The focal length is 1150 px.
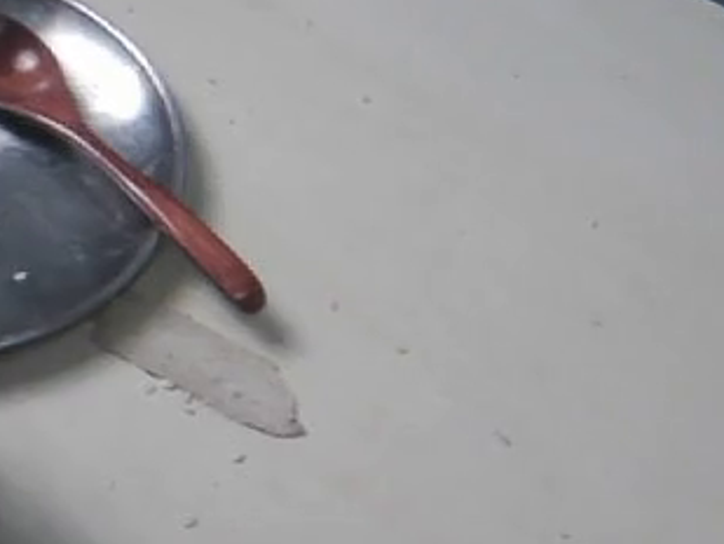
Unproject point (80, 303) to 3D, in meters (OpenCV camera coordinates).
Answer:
(-0.100, 0.011, 0.407)

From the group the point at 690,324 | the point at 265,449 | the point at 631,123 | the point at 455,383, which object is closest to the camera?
the point at 265,449

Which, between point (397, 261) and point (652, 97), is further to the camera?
point (652, 97)

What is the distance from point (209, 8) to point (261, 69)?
0.044 m

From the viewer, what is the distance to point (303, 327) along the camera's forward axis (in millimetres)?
438

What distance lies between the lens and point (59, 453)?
38.3 cm

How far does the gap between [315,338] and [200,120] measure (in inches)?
4.65

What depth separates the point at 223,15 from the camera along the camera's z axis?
1.763 ft

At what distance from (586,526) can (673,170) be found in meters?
0.194

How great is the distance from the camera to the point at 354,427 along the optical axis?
41.5 cm

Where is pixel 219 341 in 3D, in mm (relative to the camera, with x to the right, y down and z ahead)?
(-53, 26, 425)

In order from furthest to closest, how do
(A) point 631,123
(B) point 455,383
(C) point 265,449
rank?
1. (A) point 631,123
2. (B) point 455,383
3. (C) point 265,449

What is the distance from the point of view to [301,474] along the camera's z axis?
39.9 cm

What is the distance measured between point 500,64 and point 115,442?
27.2cm

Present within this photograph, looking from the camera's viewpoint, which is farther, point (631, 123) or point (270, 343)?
point (631, 123)

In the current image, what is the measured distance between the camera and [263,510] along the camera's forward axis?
0.387 meters

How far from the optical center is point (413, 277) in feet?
1.524

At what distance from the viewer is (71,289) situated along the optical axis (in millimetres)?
414

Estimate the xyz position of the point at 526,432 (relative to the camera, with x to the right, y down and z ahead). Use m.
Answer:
(0.061, 0.060, 0.430)

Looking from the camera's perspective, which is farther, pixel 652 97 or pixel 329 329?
pixel 652 97

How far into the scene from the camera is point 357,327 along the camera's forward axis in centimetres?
44.3

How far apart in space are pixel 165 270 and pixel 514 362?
0.139 metres

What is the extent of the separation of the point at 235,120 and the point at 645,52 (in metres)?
0.215
